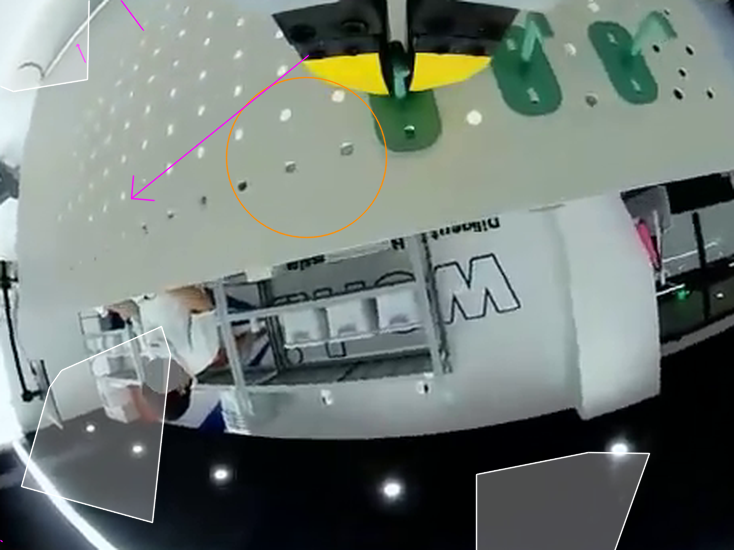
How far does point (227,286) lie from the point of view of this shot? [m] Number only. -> 3.00
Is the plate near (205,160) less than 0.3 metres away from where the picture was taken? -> yes
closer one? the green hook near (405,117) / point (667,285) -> green hook near (405,117)
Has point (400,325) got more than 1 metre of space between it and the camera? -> yes
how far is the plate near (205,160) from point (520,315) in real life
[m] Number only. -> 2.55
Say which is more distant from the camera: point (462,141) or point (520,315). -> point (520,315)
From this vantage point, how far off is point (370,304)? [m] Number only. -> 2.14
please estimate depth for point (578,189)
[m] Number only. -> 0.10
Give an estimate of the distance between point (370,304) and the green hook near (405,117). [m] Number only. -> 2.04
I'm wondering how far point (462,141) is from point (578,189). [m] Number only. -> 0.05
